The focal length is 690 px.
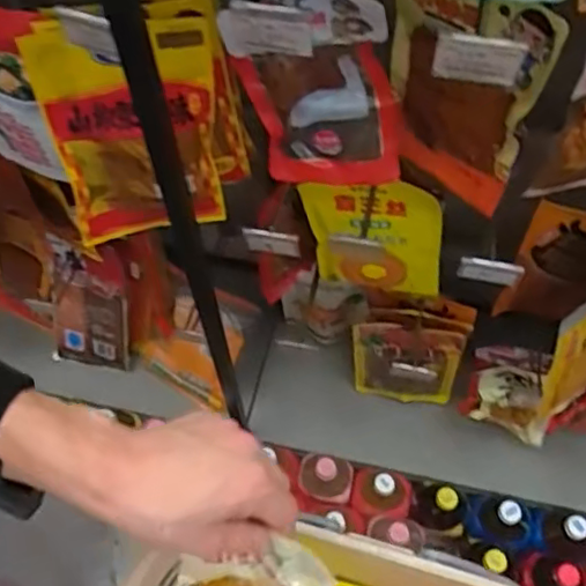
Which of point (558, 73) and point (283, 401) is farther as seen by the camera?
point (283, 401)

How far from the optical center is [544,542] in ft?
3.628

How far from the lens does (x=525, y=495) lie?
1.209 meters

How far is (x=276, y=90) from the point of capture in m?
0.697

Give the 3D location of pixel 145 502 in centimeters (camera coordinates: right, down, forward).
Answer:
(-8.1, 11.4, 37.8)

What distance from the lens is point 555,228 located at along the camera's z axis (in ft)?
2.701

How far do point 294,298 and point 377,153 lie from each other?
0.502m

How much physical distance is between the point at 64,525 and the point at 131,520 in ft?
3.215

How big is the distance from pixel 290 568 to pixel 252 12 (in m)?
0.392

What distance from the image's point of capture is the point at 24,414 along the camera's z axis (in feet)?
1.219

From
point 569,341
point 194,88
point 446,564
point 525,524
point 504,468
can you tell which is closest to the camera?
point 446,564

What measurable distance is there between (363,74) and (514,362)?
535mm

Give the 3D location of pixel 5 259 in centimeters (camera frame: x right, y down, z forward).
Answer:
(-53.1, -6.2, 126.2)

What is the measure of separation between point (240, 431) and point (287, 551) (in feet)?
0.289

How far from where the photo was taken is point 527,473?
47.96 inches

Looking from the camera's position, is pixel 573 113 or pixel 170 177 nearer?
pixel 573 113

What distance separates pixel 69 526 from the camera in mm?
1254

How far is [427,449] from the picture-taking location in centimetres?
124.7

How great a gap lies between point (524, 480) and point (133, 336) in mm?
746

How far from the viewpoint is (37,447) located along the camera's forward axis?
366mm

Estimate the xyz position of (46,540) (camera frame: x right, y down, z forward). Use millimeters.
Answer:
(-445, 447, 1247)

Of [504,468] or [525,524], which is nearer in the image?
[525,524]

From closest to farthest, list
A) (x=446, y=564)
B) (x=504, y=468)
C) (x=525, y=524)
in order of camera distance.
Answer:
(x=446, y=564) → (x=525, y=524) → (x=504, y=468)
